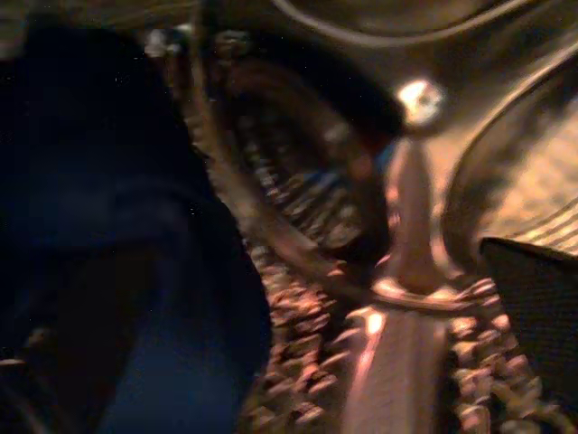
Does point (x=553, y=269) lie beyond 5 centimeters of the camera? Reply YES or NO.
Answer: YES
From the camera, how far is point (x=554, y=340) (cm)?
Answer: 7.3 centimeters
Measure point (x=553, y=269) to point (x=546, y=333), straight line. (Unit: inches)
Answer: 0.6 inches
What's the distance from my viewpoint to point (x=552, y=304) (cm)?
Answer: 7.3 centimeters
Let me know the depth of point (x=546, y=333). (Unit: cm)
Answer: 7.5 centimeters
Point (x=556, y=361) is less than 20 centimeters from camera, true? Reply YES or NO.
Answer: YES
